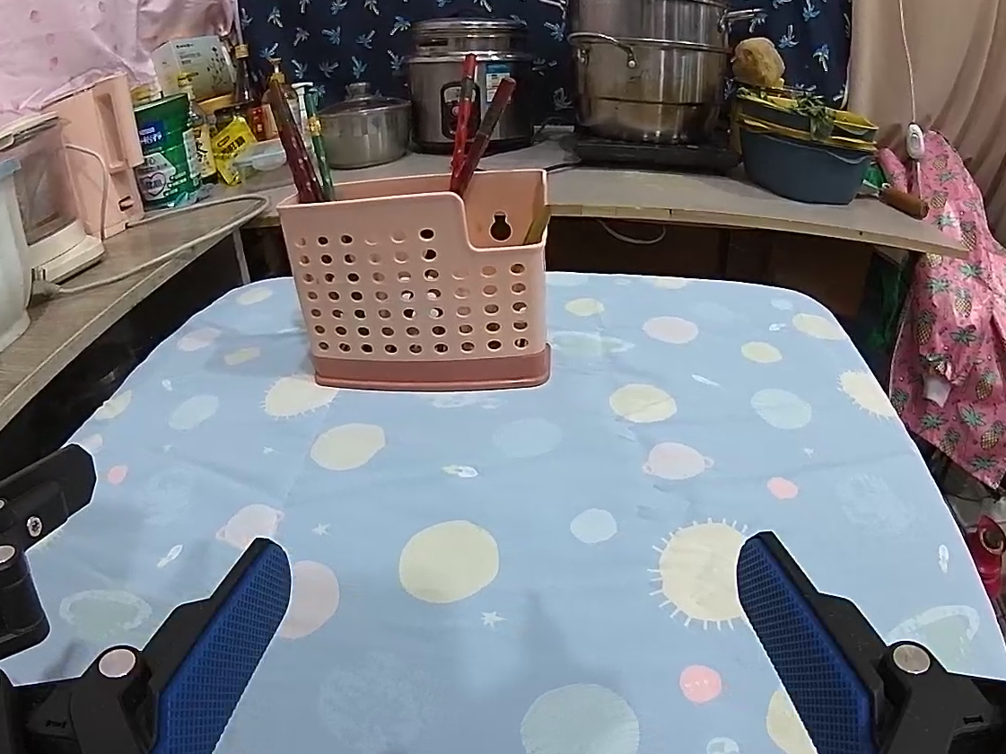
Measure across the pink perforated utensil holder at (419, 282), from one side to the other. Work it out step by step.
Real size ≈ 16.2 cm
Edges: (411, 176), (420, 390)
Apparent size = √((420 − 411)² + (390 − 176)²) = 214 px
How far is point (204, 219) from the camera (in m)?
0.650
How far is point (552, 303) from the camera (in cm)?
51.9
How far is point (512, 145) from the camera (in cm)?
97.9
